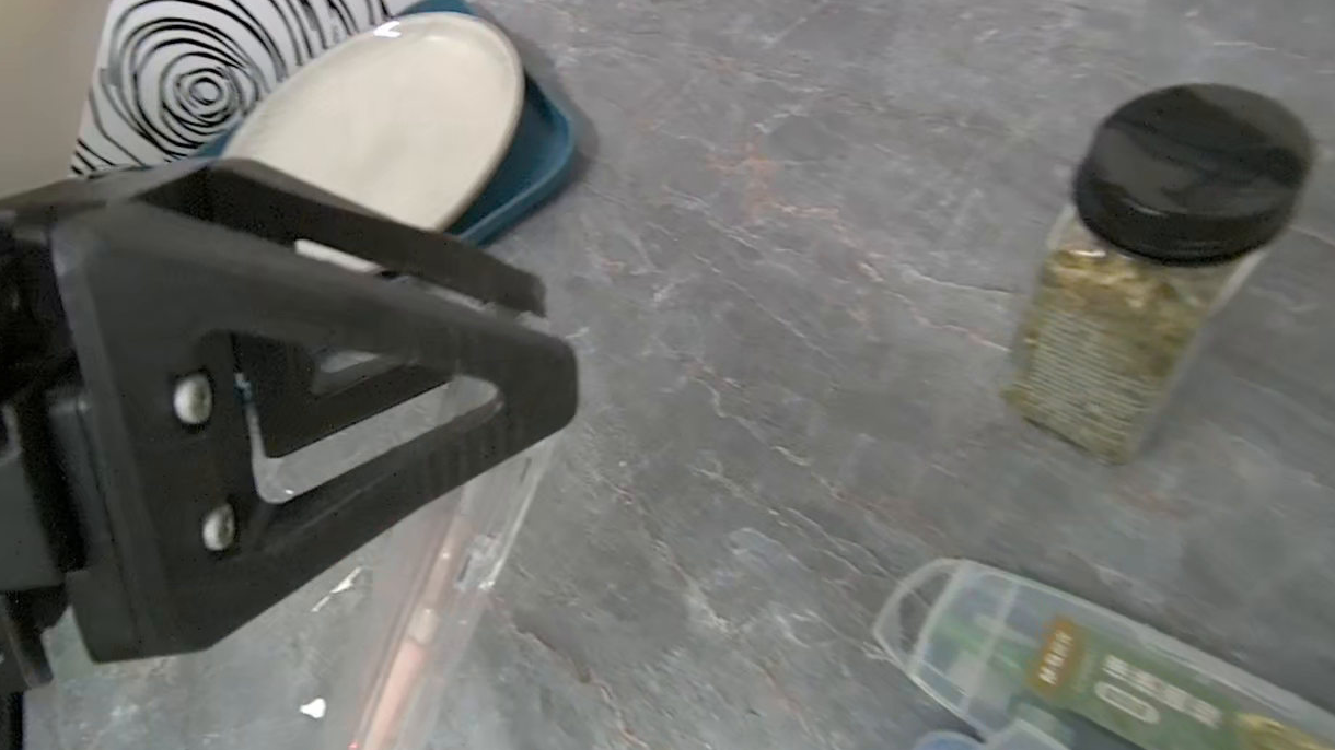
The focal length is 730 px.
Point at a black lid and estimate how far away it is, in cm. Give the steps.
Location: (1199, 159)
Edges: (1162, 261), (1221, 85)
Apparent size = √((1221 - 1162)² + (261 - 85)²) = 186 px
Real size ≈ 4.2 cm
Distance from the camera = focal length × real size / apparent size = 730 × 4.2 / 186 = 16.5 cm
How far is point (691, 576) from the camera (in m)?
0.266
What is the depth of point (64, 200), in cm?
11.8
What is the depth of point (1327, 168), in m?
0.263
